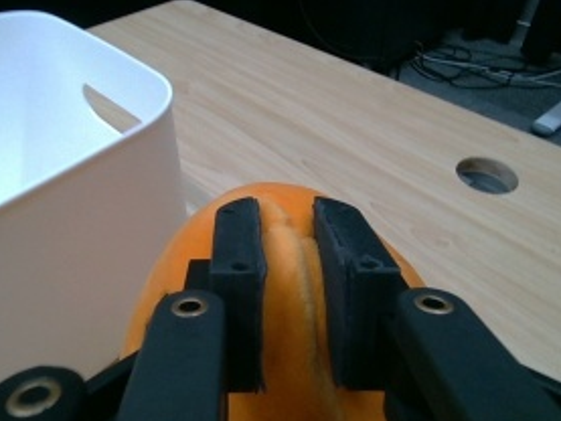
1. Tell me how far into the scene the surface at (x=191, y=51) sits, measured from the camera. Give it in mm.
That's 556 mm.
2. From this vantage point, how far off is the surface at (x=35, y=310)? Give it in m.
0.177 m.
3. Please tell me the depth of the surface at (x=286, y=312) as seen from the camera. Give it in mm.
About 87 mm from the camera.
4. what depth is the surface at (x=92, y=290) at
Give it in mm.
Estimated at 198 mm.
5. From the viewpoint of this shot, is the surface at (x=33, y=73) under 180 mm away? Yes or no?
No
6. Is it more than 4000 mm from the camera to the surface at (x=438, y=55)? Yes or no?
No
